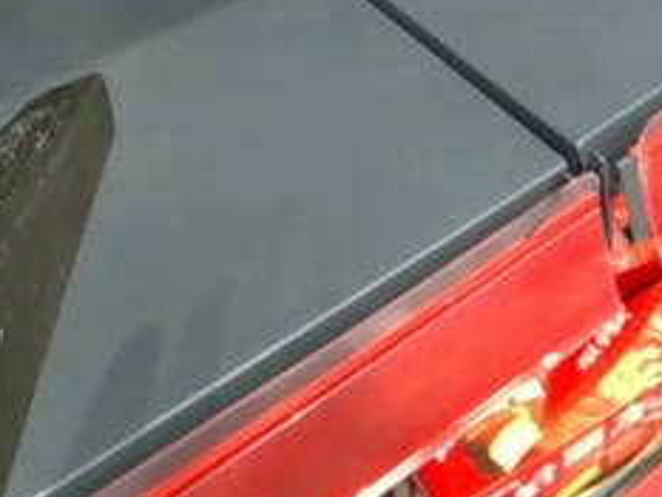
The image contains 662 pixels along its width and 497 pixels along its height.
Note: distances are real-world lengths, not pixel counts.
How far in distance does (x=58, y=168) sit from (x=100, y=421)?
4.17 inches

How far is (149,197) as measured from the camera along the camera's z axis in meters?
0.239

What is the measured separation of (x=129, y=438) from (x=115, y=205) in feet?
0.211

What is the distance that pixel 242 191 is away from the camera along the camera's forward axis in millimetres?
239

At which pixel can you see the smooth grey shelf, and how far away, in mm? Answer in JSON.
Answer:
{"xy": [339, 46], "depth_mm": 269}

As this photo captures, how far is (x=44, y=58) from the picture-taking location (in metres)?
0.271

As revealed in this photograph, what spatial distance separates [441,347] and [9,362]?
151mm

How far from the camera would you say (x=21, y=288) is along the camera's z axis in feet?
0.329

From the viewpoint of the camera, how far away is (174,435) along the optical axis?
0.202 metres

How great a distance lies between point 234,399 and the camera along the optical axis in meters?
0.206

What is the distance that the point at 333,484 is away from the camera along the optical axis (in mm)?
233

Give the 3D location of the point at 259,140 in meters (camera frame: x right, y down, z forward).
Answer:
(-0.019, -0.029, 0.249)

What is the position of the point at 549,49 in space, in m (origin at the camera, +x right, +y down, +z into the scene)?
(0.064, -0.058, 0.267)

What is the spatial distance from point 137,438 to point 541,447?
1.275 ft

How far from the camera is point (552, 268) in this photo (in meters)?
0.248
